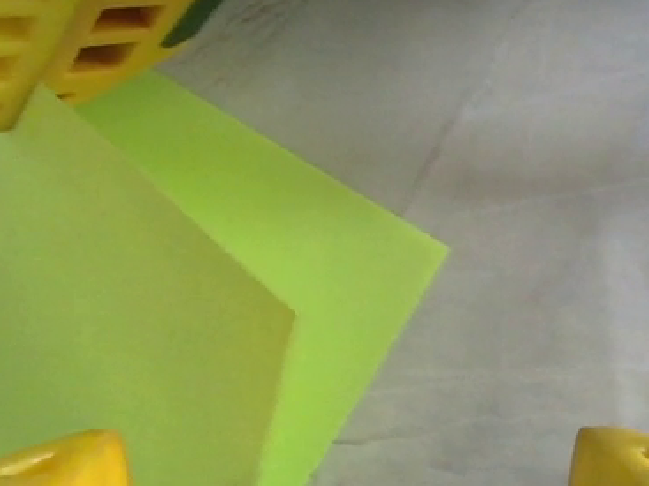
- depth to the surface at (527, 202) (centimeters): 13.6
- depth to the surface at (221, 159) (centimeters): 15.1
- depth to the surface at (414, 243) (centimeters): 14.1
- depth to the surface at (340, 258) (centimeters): 14.4
